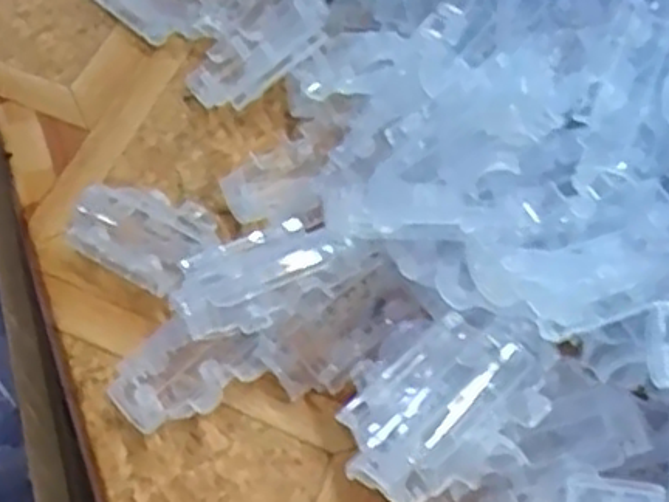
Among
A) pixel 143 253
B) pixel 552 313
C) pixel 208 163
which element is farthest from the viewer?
pixel 208 163

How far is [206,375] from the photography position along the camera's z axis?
0.32m

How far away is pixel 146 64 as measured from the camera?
1.428 feet

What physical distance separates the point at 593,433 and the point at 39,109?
278 mm

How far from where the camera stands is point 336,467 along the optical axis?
31.9 centimetres

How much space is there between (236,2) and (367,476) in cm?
25.3

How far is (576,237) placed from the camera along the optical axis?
0.933 feet

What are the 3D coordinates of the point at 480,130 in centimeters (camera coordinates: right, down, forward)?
(4.6, -3.8, 29.5)

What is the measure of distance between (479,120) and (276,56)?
13.7 centimetres

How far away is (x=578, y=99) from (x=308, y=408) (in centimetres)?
14.0

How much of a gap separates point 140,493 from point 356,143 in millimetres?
148

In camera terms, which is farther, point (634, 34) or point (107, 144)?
point (107, 144)

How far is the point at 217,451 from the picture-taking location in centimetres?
32.5

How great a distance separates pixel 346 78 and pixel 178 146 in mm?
82

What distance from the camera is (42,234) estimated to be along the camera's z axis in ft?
1.24

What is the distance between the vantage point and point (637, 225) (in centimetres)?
28.9

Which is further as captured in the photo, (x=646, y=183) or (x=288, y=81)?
(x=288, y=81)

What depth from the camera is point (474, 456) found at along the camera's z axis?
25.9cm

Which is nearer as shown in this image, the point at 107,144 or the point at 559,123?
the point at 559,123

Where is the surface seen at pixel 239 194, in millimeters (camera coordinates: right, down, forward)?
(-39, -23, 380)

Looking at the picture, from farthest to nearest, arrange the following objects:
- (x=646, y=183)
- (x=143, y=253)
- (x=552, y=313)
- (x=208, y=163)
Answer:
(x=208, y=163)
(x=143, y=253)
(x=646, y=183)
(x=552, y=313)

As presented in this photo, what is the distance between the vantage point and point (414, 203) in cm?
29.7

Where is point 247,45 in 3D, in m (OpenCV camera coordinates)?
(-0.039, -0.092, 0.415)
